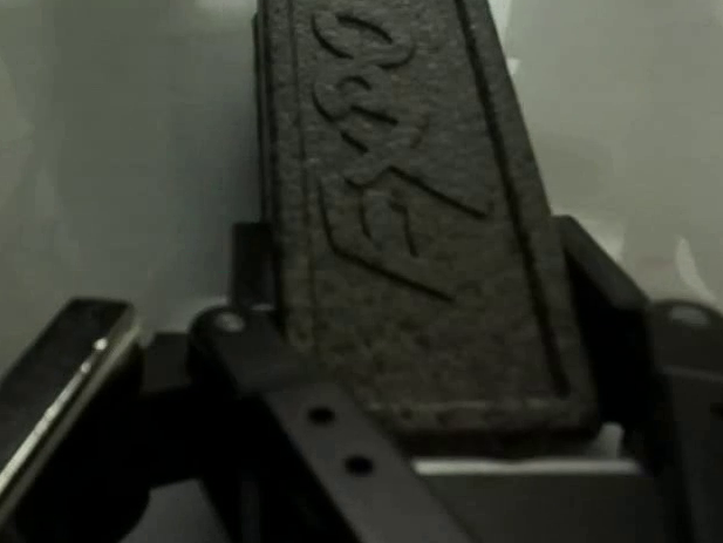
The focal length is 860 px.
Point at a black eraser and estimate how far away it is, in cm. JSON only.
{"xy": [382, 82], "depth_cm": 16.5}
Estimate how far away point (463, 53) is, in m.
0.17
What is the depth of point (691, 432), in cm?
9.2
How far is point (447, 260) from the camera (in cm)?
14.3
